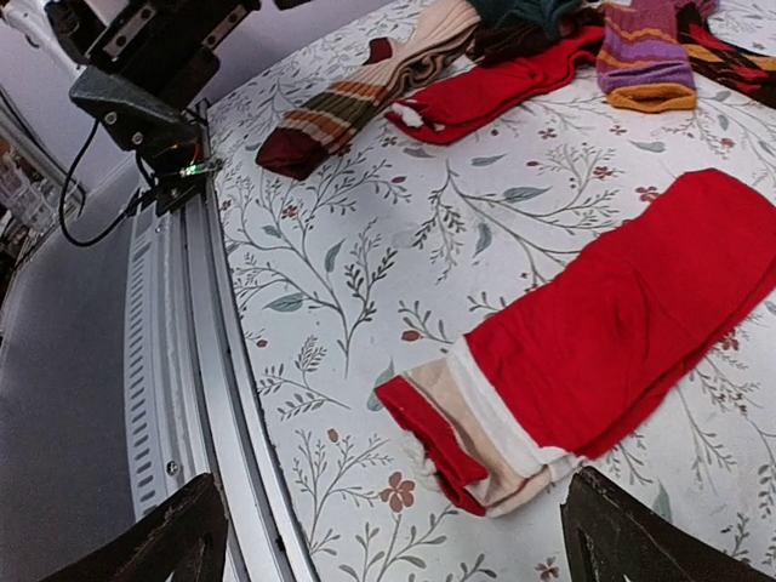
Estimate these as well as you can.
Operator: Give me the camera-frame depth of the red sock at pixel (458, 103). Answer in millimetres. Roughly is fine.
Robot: about 312 millimetres
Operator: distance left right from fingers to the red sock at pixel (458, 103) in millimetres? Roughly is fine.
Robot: right by 56 millimetres
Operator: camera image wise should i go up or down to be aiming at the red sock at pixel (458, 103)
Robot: up
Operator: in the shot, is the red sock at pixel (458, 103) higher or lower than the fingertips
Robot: higher
